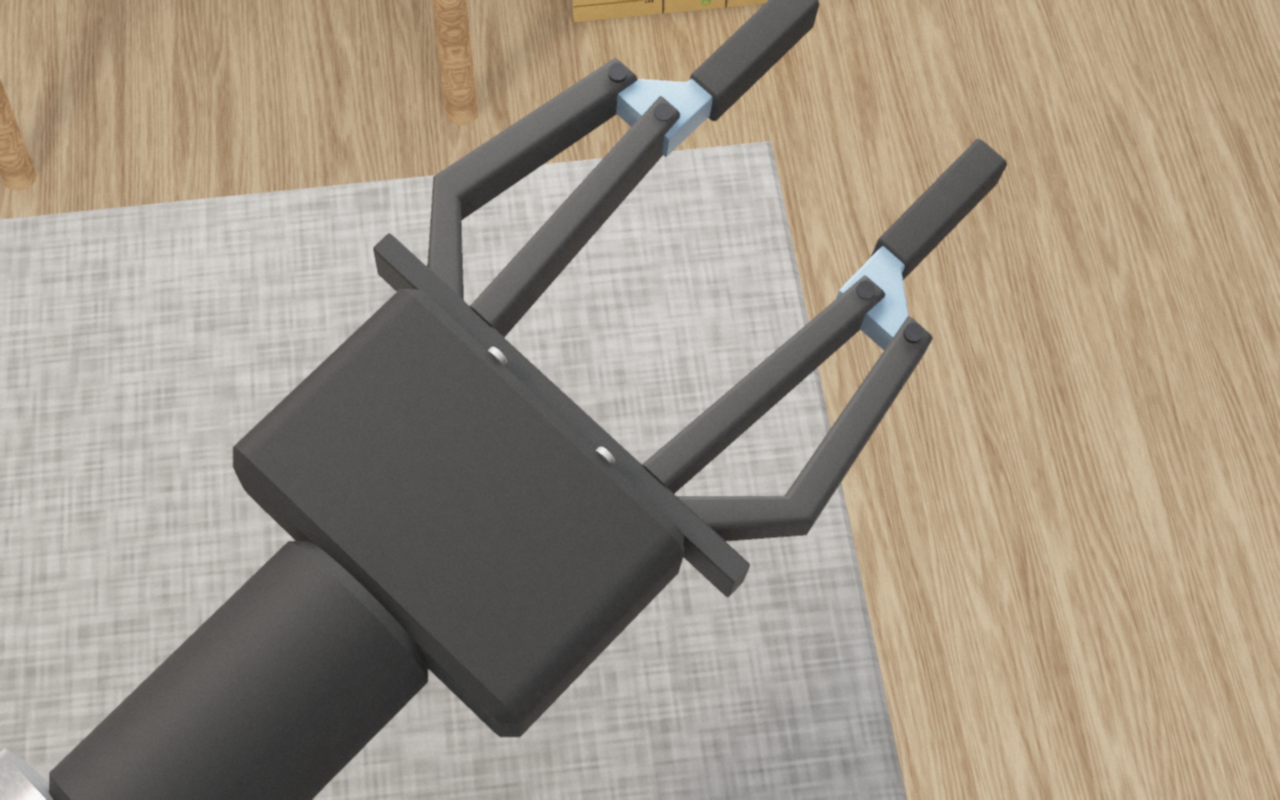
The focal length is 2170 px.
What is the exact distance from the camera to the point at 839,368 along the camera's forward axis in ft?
5.69

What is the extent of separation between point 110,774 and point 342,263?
252mm

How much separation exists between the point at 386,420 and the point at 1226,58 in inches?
61.74

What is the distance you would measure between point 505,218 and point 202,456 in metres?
0.12

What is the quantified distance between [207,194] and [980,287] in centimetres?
65.2

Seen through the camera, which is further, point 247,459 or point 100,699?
point 100,699

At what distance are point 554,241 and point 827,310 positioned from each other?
0.07 meters

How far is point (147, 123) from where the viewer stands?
188.0 centimetres

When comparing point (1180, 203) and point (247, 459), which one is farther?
point (1180, 203)

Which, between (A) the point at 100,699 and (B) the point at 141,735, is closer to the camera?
(B) the point at 141,735

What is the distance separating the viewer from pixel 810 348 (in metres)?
0.50

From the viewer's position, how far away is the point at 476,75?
190.7cm

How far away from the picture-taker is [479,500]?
0.48 meters

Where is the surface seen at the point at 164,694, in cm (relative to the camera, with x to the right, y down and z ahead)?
(-10.1, 6.3, 46.2)

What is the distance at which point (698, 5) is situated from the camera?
1.94 metres

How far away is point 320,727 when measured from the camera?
0.46 m

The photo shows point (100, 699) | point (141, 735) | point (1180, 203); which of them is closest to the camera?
point (141, 735)

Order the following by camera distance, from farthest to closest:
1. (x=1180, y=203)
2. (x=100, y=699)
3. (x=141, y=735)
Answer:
1. (x=1180, y=203)
2. (x=100, y=699)
3. (x=141, y=735)

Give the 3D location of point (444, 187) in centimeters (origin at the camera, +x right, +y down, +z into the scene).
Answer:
(-4.6, -5.0, 51.1)

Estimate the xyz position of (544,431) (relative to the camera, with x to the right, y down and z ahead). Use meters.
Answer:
(-0.021, 0.007, 0.486)

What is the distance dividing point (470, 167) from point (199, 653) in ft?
0.43

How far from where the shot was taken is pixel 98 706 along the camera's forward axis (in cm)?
59.3

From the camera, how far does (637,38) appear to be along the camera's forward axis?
193.0 cm
